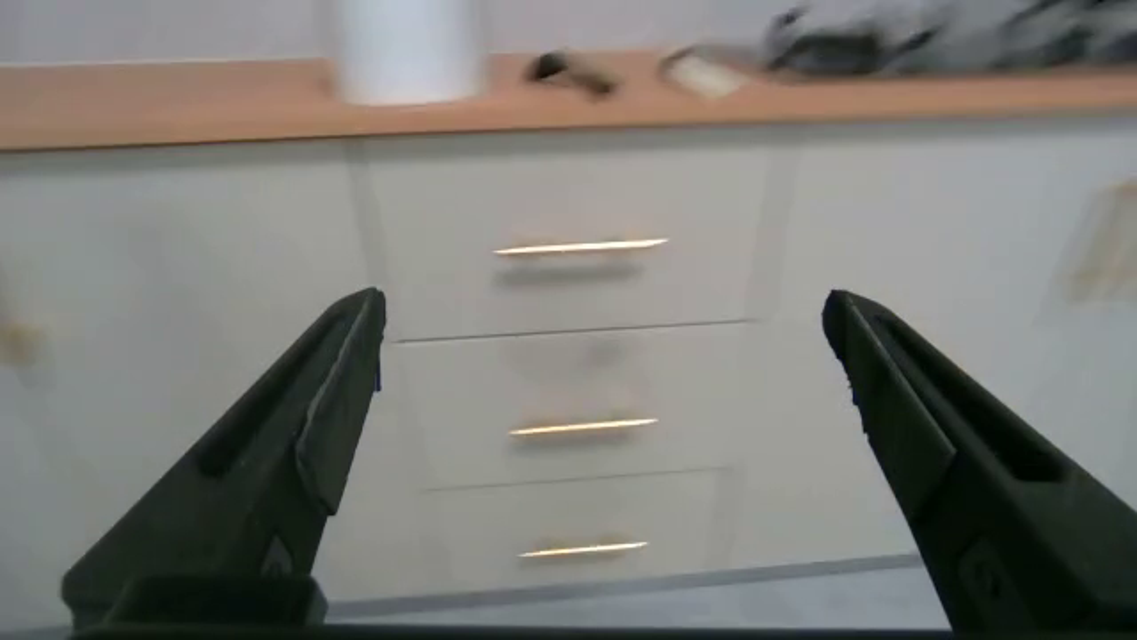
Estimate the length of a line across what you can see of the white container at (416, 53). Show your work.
Physical size ≈ 13.8 cm
Edge pixels: (334, 53), (484, 53)
Size in pixels = 484 − 334 = 150 px
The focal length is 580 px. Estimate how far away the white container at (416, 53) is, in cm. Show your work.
Depth = focal length × physical size ÷ size in pixels = 580 × 13.8 ÷ 150 = 53.4 cm
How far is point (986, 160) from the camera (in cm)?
62.2
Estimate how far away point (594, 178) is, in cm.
58.0
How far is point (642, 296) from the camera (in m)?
0.662
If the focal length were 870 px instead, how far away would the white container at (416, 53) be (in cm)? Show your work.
Depth = focal length × physical size ÷ size in pixels = 870 × 13.8 ÷ 150 = 80.0 cm
